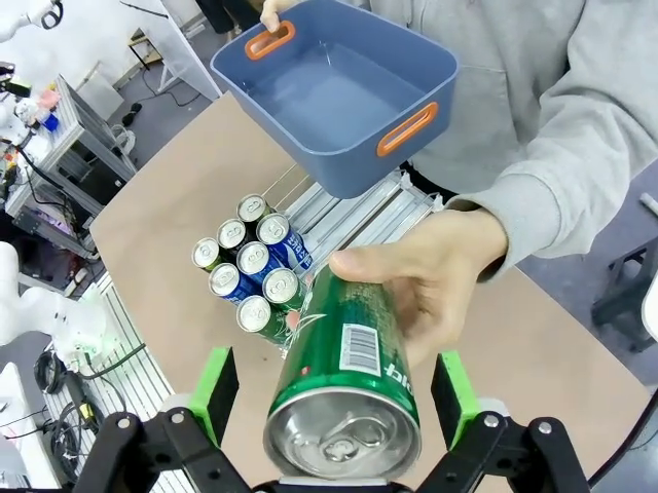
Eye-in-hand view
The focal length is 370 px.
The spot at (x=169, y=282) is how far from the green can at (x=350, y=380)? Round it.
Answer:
70 cm
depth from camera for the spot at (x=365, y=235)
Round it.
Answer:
66 cm
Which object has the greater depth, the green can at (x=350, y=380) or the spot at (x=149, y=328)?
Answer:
The spot at (x=149, y=328)
